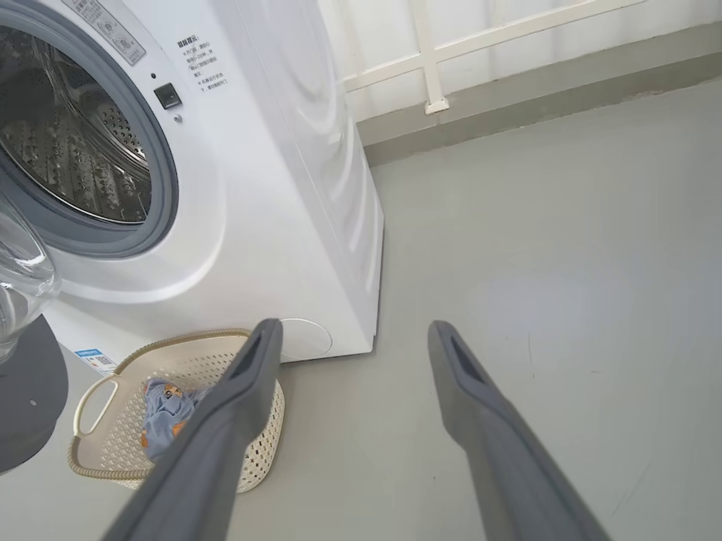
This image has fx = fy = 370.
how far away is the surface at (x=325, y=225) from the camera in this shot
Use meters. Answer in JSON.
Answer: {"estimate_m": 0.472}
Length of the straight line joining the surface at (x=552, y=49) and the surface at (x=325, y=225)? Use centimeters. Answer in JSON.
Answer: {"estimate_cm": 102.4}
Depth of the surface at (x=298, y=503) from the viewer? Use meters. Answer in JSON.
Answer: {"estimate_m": 0.458}
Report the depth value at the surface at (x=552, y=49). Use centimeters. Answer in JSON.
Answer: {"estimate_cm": 106.7}
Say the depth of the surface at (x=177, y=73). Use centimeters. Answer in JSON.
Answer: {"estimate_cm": 35.0}
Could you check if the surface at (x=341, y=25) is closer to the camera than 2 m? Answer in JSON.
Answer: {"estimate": true}
